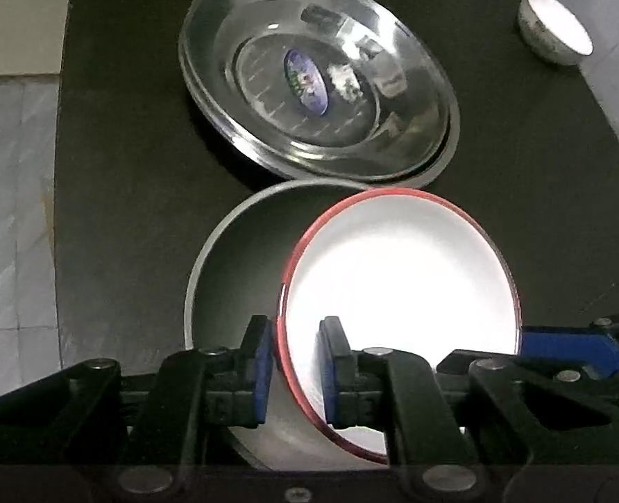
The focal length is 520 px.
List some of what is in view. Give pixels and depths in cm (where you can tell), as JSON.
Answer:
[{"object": "red-rimmed bowl", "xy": [397, 282], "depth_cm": 17.7}, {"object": "black table", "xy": [154, 5], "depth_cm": 28.4}, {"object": "grey bowl", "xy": [237, 254]}]

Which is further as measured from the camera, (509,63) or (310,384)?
(509,63)

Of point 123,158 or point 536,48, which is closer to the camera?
point 123,158

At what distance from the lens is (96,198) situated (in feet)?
0.723

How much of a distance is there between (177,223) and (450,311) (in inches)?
5.01

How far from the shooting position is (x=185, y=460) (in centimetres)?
6.7

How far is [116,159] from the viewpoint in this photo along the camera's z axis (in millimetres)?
233

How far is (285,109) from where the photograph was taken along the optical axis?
10.75 inches

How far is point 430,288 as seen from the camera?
0.586ft

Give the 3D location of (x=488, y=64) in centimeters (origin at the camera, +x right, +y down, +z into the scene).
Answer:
(15.3, -15.4, 39.8)

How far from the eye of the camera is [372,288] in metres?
0.175

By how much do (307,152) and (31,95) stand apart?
41.28 inches

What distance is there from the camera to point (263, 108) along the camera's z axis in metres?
0.267

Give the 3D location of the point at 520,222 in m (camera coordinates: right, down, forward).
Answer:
(0.141, -0.017, 0.326)

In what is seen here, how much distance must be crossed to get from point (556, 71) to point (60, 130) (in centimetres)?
44.2

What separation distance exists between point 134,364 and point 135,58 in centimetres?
16.7

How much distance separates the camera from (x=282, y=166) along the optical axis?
228 millimetres

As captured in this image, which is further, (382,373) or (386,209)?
(386,209)
